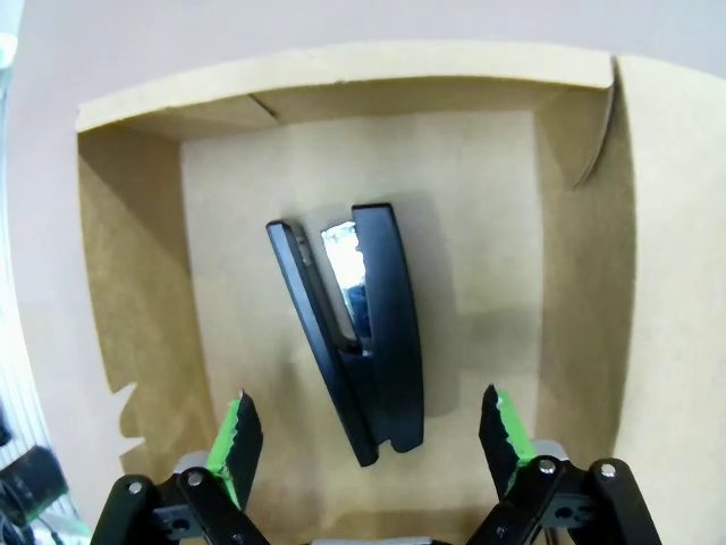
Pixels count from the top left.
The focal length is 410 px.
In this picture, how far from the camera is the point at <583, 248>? 14.8 cm
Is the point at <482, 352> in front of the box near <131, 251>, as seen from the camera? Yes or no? no
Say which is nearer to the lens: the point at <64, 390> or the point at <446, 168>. the point at <446, 168>
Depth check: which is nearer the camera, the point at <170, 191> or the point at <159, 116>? the point at <159, 116>
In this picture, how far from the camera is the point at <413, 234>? 19.7 cm
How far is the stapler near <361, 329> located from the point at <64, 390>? 22.0 cm
